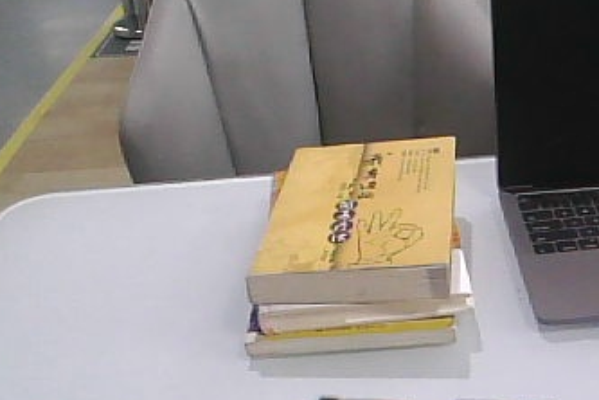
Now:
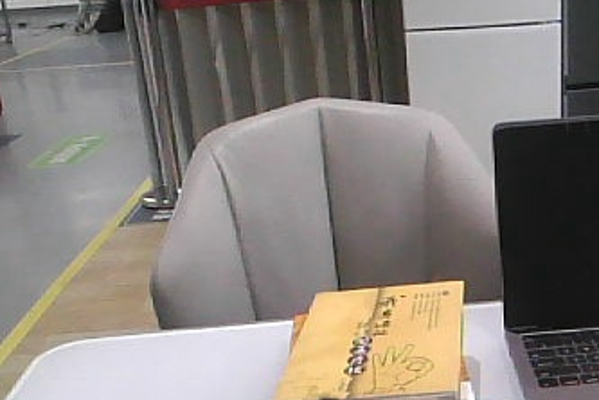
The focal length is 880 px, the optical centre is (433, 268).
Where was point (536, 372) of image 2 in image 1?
[532, 236]
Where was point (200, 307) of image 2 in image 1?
[173, 156]
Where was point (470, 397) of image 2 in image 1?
[462, 268]
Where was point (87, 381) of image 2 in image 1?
[53, 239]
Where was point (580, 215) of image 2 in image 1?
[583, 63]
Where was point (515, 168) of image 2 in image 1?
[515, 8]
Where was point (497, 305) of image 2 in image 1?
[491, 161]
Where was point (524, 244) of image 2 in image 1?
[521, 95]
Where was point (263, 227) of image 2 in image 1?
[238, 70]
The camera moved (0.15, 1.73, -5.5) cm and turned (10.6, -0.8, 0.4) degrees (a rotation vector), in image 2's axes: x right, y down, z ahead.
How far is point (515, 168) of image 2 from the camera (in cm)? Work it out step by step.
Same point in image 1: (515, 8)
Lens distortion: small
Without the rotation = (515, 8) rotated by (-10.6, 0.8, -0.4) degrees = (523, 177)
Parallax in y = 177 - 168 = 9 px, too small to triangulate
Depth ~ 83.8 cm
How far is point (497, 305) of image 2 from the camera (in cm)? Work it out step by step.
Same point in image 1: (491, 161)
Lens distortion: small
Without the rotation = (491, 161) rotated by (-10.6, 0.8, -0.4) degrees = (503, 324)
Parallax in y = 324 - 305 = 19 px
Pixels from centre = 324 - 268 = 56 px
Depth = (focal length * move down - pixels from centre * move ahead) / parallax = (880 * 1.73 - 56 * (-5.5)) / 19 = (1522.4 - (-308)) / 19 = 1830.4 / 19 = 96.3 cm
